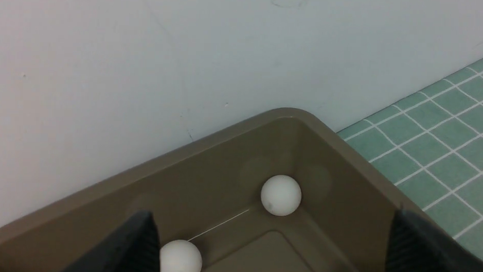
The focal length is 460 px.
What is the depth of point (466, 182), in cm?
51.4
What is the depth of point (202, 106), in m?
0.399
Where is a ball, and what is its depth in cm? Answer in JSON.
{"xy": [281, 188], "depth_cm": 45.5}
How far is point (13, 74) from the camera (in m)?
0.282
